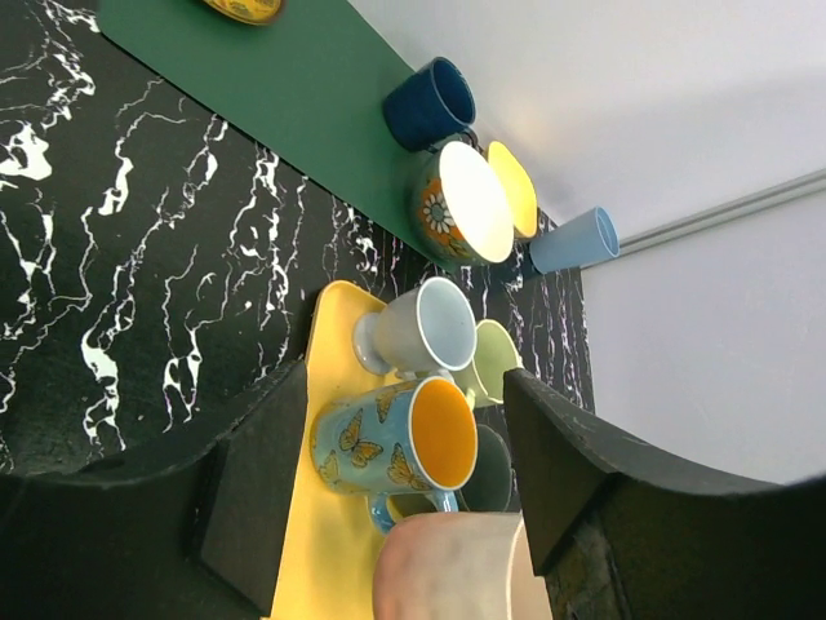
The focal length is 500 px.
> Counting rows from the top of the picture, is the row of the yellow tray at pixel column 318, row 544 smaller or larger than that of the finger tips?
larger
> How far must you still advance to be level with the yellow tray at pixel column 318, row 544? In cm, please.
roughly 3.8 cm
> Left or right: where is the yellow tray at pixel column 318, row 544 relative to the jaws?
left
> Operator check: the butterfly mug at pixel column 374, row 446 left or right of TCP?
left
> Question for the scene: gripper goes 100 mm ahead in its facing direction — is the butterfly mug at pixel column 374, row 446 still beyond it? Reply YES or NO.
NO
